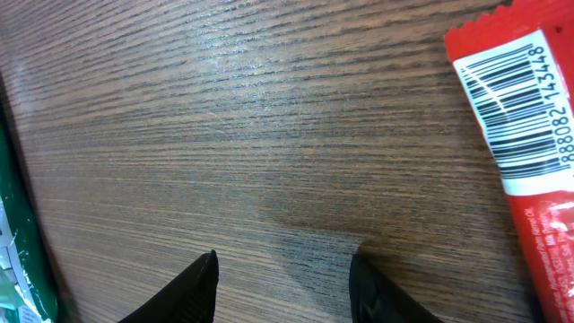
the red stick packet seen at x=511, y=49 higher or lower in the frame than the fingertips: higher
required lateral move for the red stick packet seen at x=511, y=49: right
